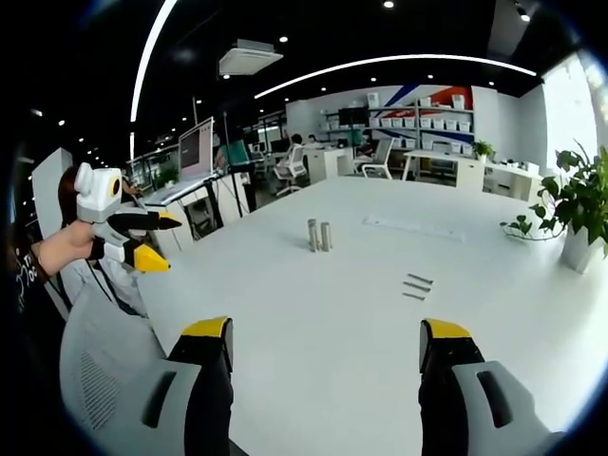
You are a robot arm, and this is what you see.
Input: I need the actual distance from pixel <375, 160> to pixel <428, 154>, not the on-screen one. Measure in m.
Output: 1.16 m
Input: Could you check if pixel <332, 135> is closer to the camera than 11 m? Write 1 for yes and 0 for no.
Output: 1
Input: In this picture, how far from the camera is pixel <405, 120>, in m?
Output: 4.43 m
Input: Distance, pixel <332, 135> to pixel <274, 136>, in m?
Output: 1.93 m
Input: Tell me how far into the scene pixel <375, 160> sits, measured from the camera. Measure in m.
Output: 2.49 m
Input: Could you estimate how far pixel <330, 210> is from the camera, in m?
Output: 0.70 m
